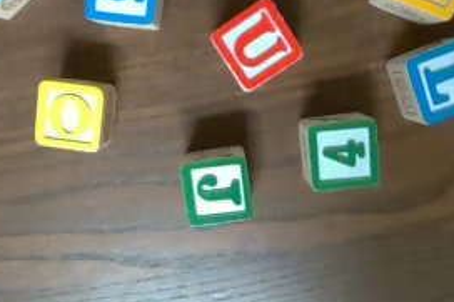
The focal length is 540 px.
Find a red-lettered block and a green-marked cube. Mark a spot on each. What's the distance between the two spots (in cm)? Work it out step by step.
Red-lettered block: pixel (254, 42), depth ≈ 23.4 cm
Green-marked cube: pixel (214, 172), depth ≈ 24.7 cm
Gap in the image plane ≈ 5.8 cm
Depth gap = 24.7 − 23.4 = 1.3 cm
Total distance = √(gap in the image plane² + depth gap²) = √(5.8² + 1.3²) = 5.9 cm
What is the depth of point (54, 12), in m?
0.267
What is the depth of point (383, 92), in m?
0.263
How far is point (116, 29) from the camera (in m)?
0.266
